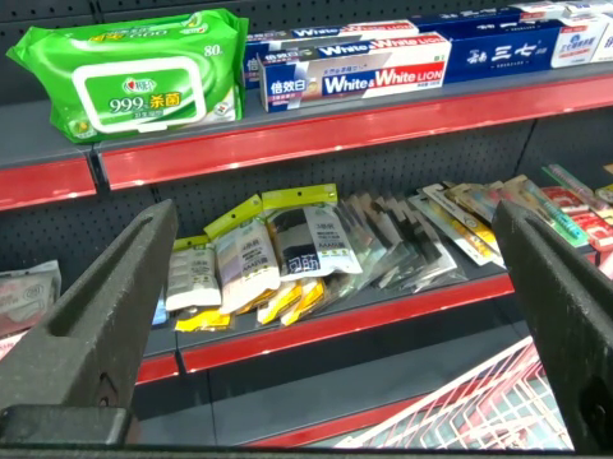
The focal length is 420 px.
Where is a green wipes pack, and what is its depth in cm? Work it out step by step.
Location: (129, 70)
Edges: (44, 86), (241, 67)
Size in pixels = √((241 − 44)² + (86 − 67)²) = 198 px
Real size ≈ 18.5 cm
Depth = focal length × real size / size in pixels = 420 × 18.5 / 198 = 39.2 cm
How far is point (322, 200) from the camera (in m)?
0.855
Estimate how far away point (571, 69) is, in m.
0.544
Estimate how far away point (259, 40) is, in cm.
50.8
